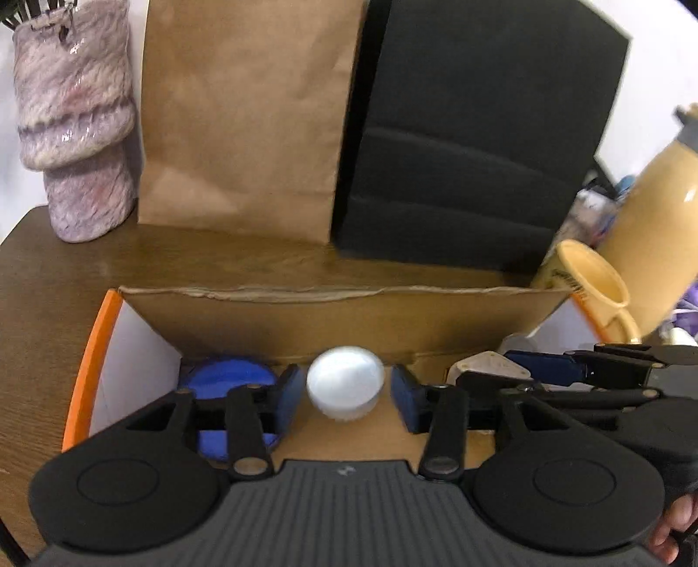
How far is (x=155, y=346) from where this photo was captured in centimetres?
16.1

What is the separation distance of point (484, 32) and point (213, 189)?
277 millimetres

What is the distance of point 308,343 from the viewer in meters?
0.199

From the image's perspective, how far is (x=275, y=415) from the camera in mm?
95

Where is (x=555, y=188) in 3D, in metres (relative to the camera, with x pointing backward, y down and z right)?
(-0.279, -0.108, 0.219)

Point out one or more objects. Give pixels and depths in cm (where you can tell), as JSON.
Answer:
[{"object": "black bag", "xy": [476, 131], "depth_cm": 23.9}, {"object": "cardboard box", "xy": [332, 301], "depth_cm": 17.6}, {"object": "brown paper bag", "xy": [244, 118], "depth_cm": 24.2}, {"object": "yellow thermos", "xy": [655, 227]}, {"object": "white lid", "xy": [345, 384]}, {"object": "pink vase", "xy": [74, 118]}]

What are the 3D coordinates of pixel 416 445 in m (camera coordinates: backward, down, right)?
(-0.185, 0.097, 0.044)

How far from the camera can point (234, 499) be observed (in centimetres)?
4.8

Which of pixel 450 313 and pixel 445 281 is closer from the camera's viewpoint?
pixel 450 313

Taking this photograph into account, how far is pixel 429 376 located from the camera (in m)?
0.223

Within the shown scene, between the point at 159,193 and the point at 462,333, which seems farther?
the point at 159,193

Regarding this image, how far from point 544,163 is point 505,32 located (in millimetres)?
136

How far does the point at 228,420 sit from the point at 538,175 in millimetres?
329

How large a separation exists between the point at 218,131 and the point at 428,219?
0.688ft

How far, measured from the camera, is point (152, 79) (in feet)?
0.709

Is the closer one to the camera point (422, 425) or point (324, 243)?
point (422, 425)

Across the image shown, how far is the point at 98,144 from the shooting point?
201 mm

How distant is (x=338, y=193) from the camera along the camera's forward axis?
0.294 m
